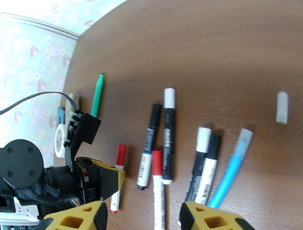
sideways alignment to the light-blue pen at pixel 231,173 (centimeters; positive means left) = -10
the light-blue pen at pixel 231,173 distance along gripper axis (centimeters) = 6
